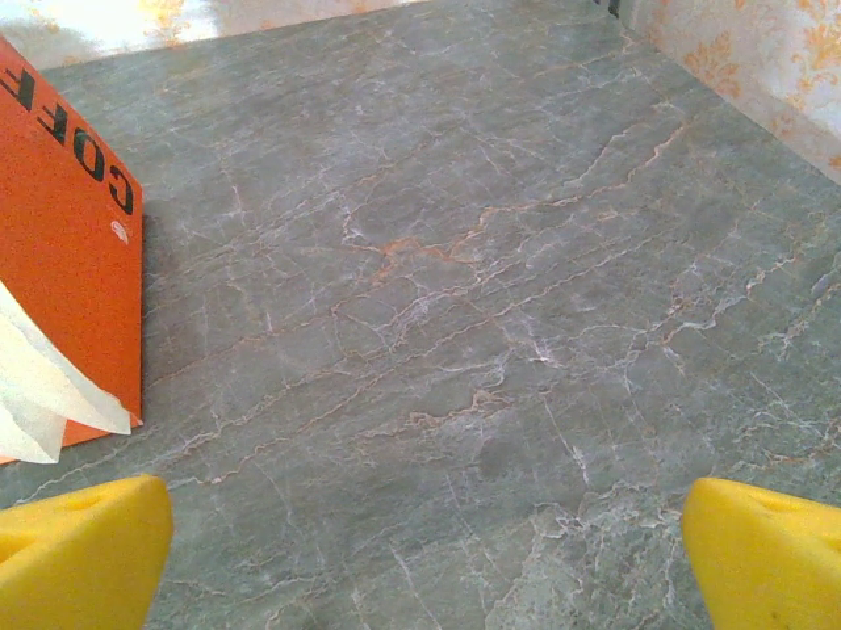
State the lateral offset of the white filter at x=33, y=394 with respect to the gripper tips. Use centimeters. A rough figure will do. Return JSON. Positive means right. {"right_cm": -11}
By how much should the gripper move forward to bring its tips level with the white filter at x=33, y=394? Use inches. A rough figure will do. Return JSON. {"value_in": 2}
